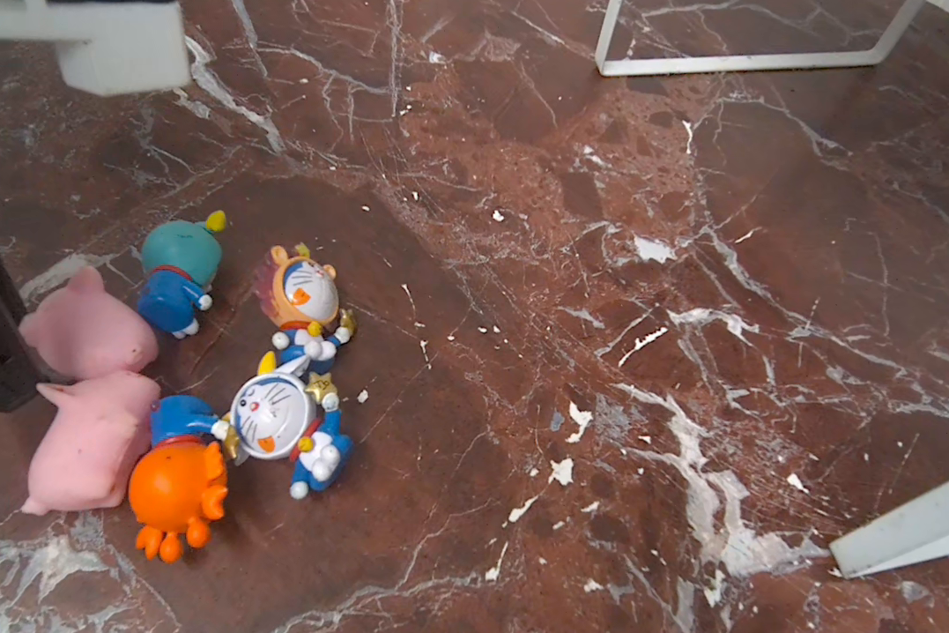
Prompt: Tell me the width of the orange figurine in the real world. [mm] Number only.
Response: 29

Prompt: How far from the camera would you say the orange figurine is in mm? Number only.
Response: 187

